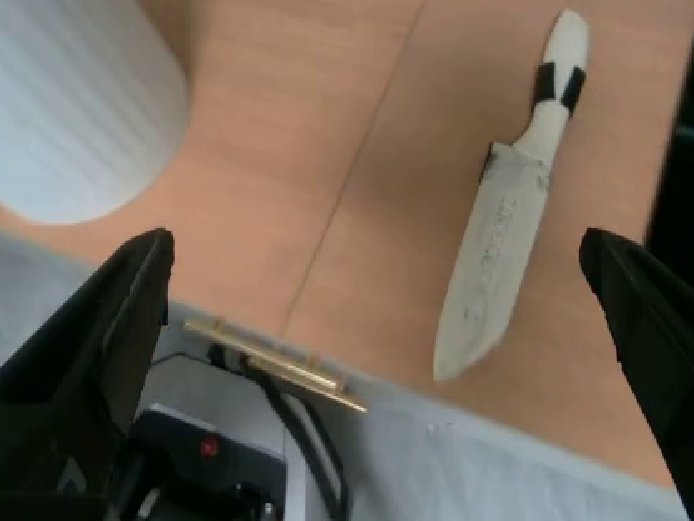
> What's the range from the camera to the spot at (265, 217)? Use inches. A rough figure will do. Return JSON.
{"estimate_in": 15}
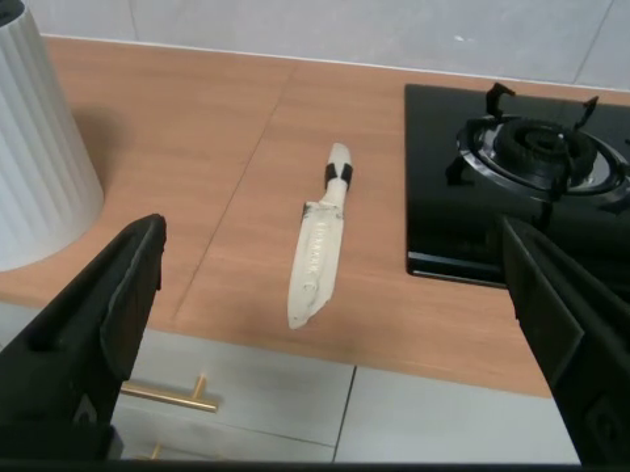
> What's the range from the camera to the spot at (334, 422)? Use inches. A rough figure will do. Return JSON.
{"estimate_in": 19}
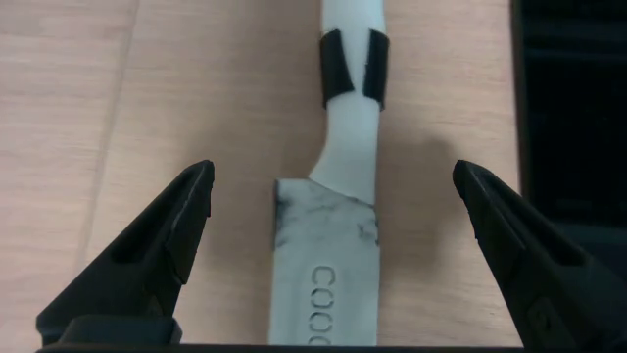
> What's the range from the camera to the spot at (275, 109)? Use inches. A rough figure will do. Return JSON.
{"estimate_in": 7}
